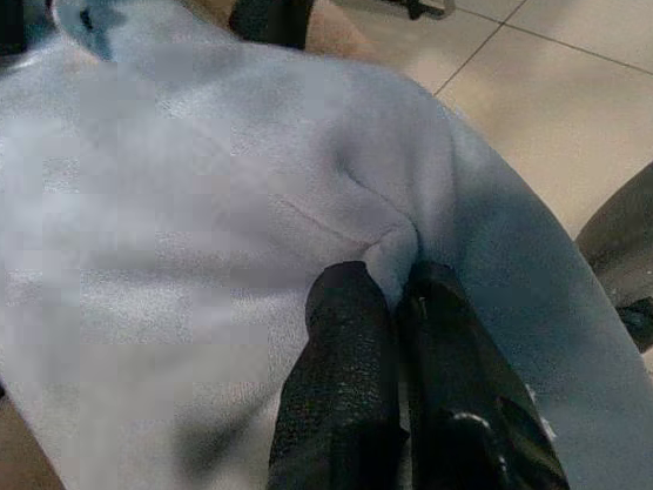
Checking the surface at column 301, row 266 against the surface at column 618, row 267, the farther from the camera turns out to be the surface at column 618, row 267.
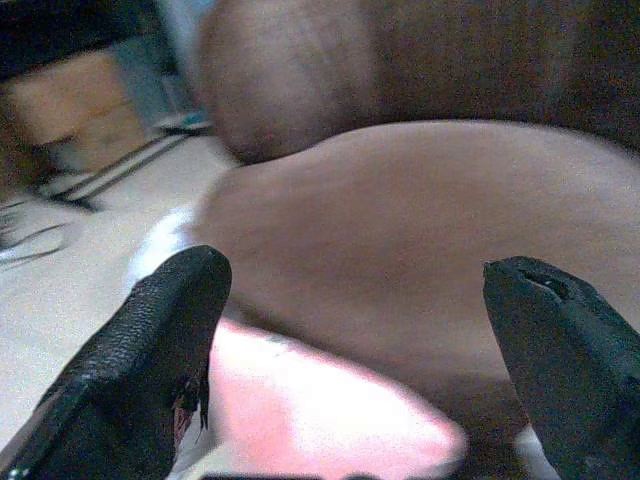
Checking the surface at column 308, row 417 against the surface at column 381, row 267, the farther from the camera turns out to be the surface at column 381, row 267.
